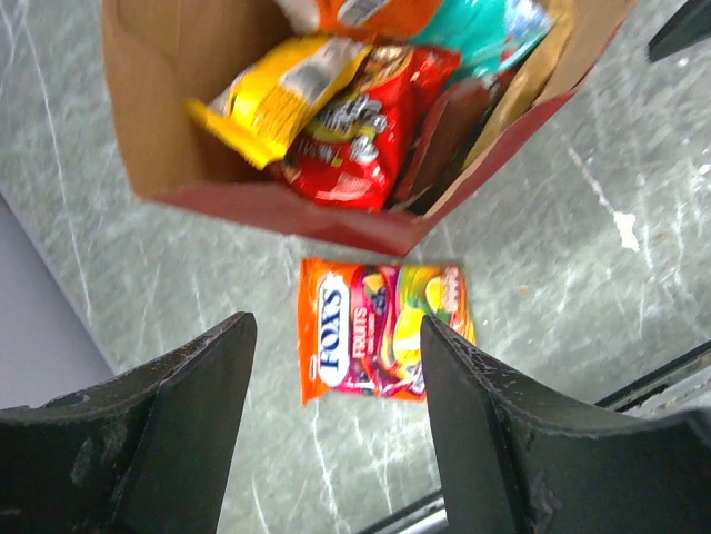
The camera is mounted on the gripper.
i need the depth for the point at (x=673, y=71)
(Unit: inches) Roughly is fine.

The distance between the lens and the point at (x=673, y=71) is 15 in.

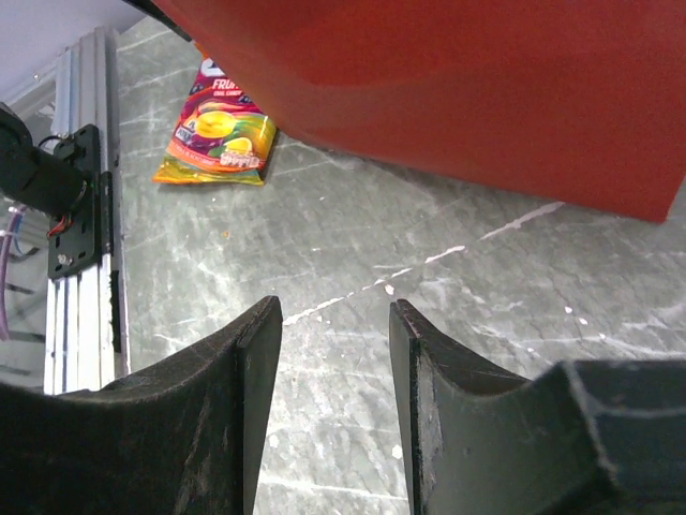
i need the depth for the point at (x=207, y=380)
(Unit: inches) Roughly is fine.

The distance between the lens and the point at (x=207, y=380) is 3 in.

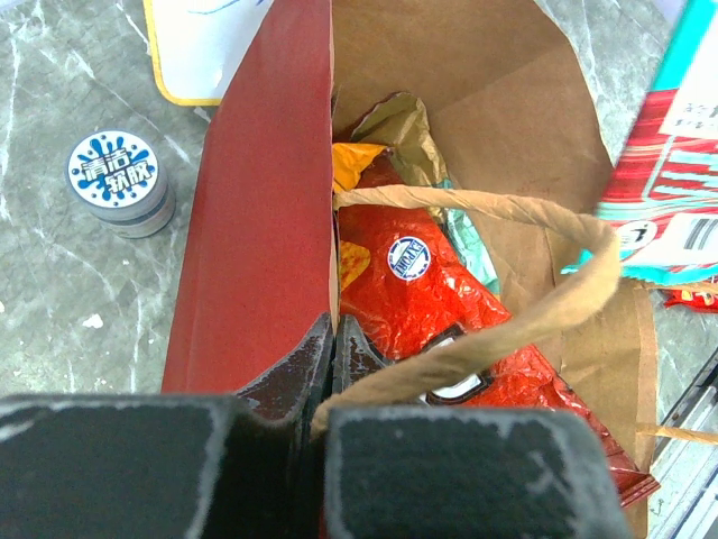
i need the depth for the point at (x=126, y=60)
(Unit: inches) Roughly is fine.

The distance between the lens and the point at (x=126, y=60) is 16 in.

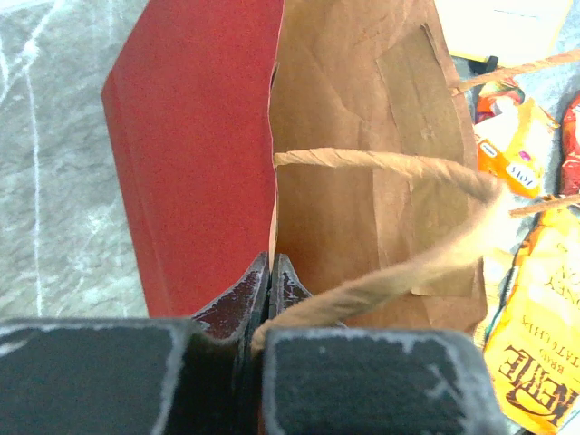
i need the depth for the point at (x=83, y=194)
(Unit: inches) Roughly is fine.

The distance between the lens and the point at (x=83, y=194) is 14 in.

